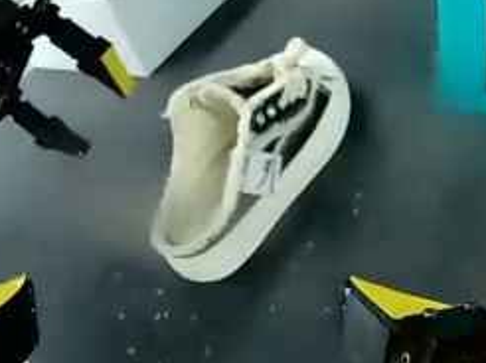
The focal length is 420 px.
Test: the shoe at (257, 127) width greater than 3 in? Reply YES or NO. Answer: YES
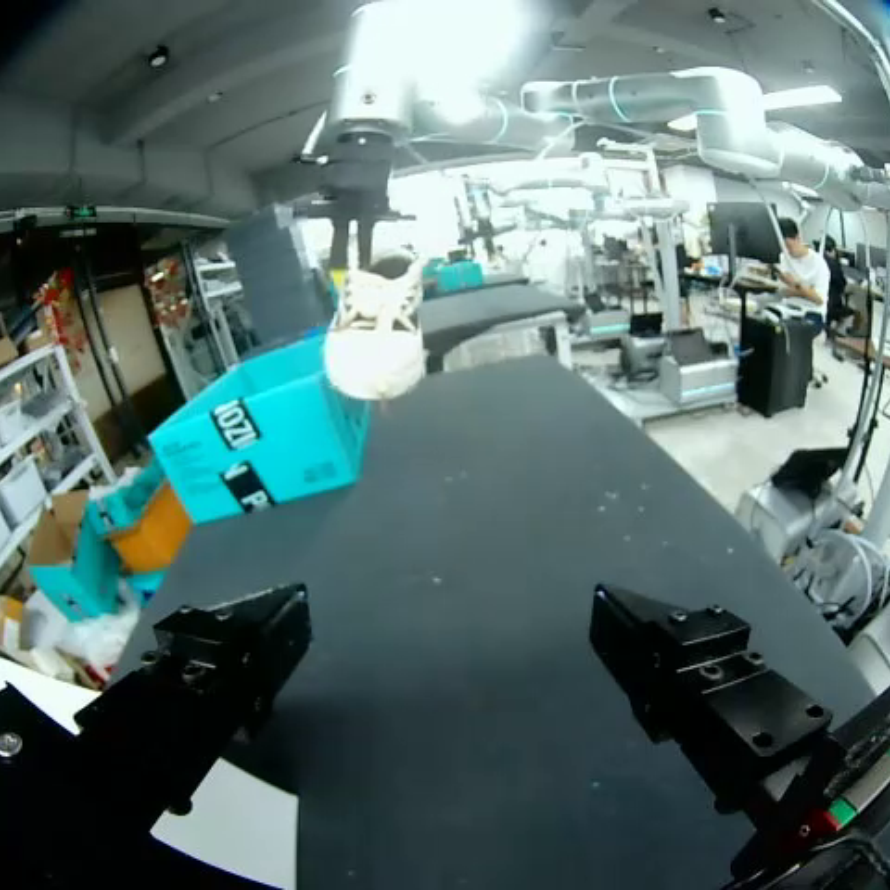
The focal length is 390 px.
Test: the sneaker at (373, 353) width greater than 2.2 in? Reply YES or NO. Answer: YES
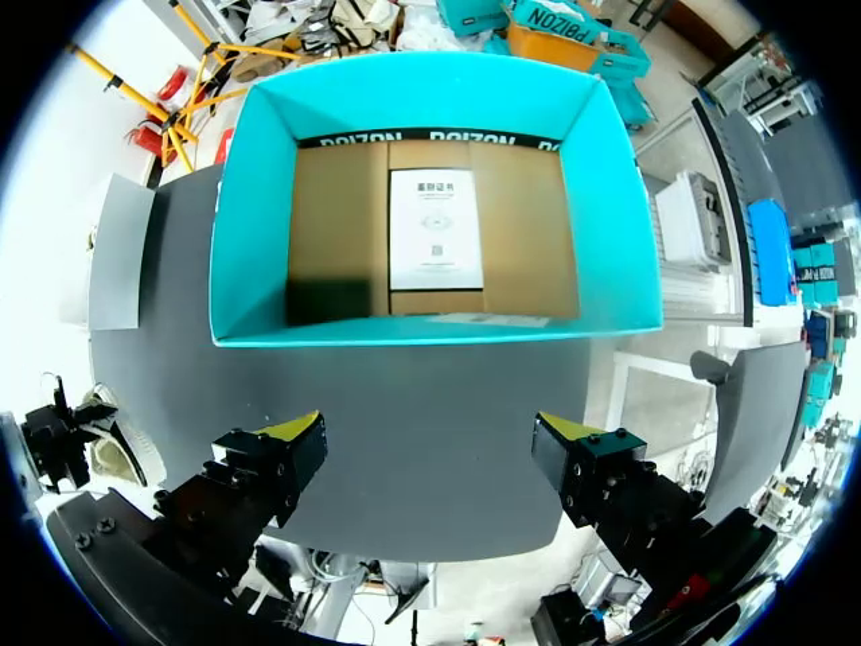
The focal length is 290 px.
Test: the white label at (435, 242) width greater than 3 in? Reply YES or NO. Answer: YES
